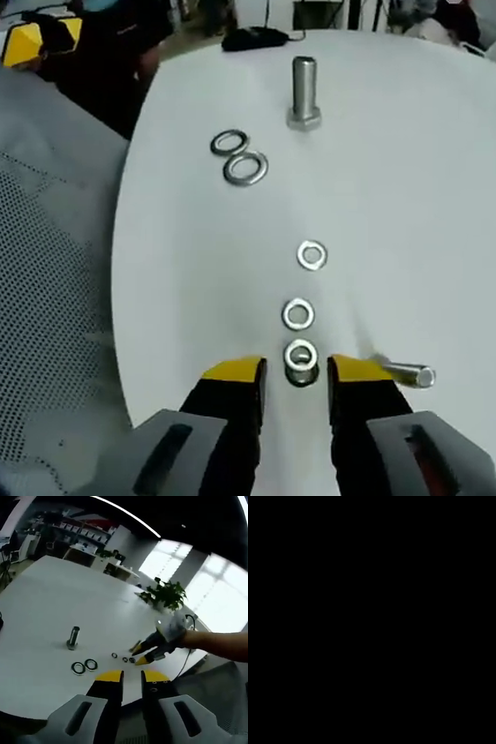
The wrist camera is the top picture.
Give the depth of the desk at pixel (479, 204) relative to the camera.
0.138 m.
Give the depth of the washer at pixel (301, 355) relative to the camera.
0.128 m.
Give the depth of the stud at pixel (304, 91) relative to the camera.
0.165 m.
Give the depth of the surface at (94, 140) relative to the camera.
0.208 m.
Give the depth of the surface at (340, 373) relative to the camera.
0.086 m.
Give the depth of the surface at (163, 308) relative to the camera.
0.156 m.
